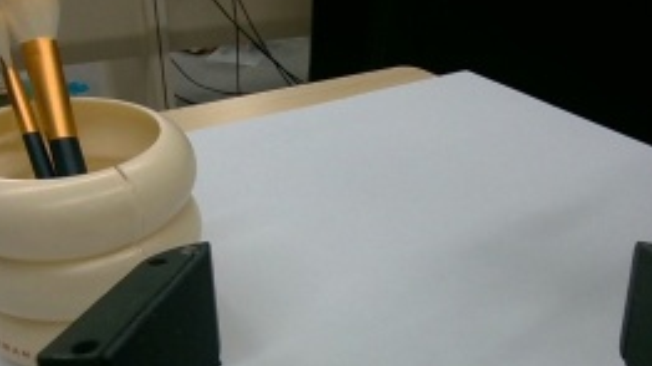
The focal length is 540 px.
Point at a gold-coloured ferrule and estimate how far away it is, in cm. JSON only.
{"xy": [38, 48], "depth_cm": 23.8}
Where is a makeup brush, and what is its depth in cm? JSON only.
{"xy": [28, 1], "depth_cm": 23.4}
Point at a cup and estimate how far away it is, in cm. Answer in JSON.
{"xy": [51, 237], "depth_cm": 19.7}
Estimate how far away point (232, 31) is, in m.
1.737
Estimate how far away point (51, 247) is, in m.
0.199
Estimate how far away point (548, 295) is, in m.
0.332
